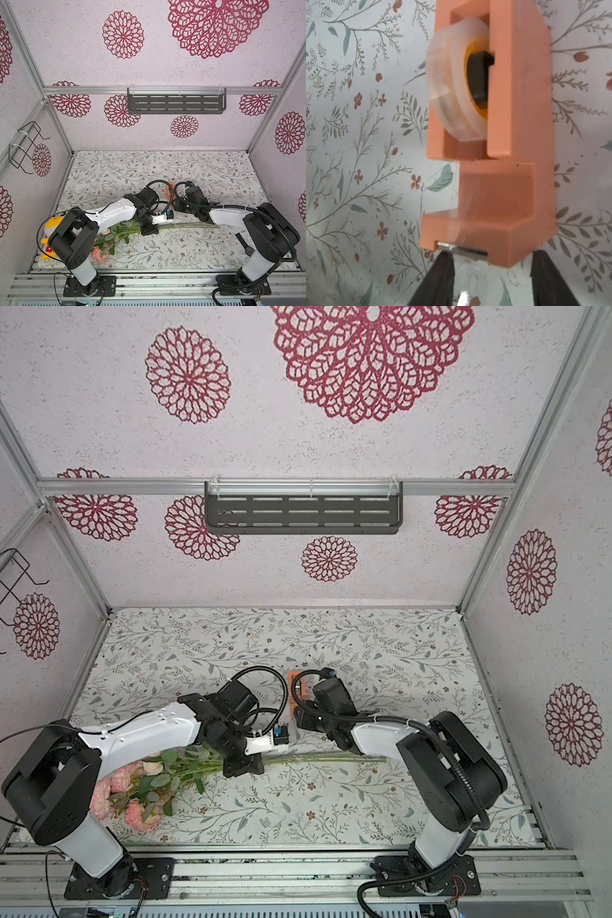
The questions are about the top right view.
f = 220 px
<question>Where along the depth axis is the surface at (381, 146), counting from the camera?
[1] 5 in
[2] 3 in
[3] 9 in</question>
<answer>[3] 9 in</answer>
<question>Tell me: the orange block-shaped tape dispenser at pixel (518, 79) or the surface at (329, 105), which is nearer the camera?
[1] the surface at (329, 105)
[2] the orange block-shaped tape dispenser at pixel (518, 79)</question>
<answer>[2] the orange block-shaped tape dispenser at pixel (518, 79)</answer>
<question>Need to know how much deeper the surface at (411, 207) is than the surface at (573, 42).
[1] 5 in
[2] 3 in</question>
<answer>[2] 3 in</answer>
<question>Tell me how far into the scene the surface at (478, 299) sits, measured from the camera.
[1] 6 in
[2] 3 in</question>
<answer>[1] 6 in</answer>
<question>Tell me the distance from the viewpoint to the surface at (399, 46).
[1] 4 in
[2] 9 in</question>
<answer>[2] 9 in</answer>
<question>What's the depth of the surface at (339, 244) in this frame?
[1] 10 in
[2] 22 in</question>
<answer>[1] 10 in</answer>
